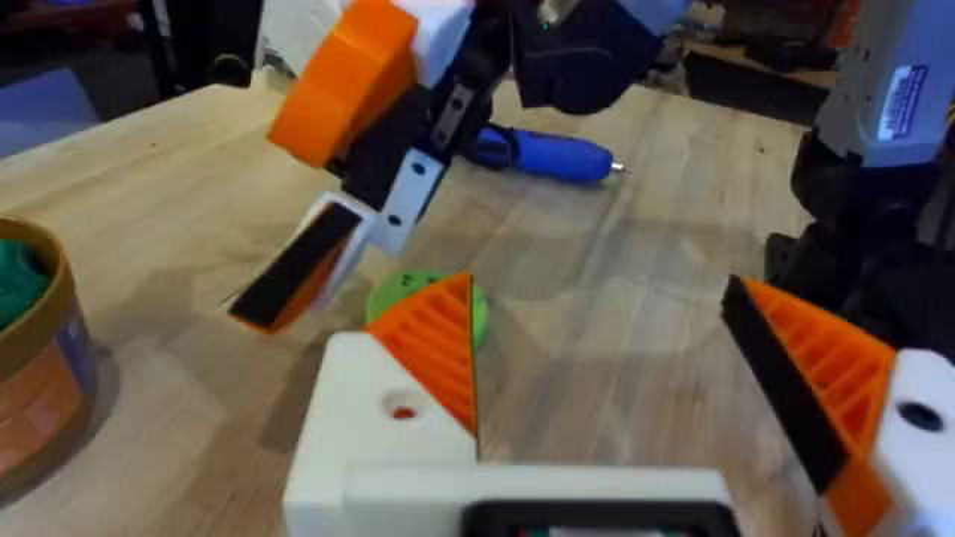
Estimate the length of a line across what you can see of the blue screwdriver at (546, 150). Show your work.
Physical size ≈ 4.3 cm
Edge pixels: (542, 175), (549, 135)
Size in the image = sqrt((549 - 542)^2 + (175 - 135)^2) = 41 px
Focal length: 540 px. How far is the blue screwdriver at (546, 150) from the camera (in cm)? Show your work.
Distance from the camera = focal length * physical size / size in the image = 540 * 4.3 / 41 = 56.6 cm
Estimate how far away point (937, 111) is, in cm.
33.3
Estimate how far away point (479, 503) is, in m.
0.083
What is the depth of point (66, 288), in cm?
26.5
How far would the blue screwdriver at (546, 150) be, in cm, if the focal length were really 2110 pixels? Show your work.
Distance from the camera = focal length * physical size / size in the image = 2110 * 4.3 / 41 = 221.3 cm
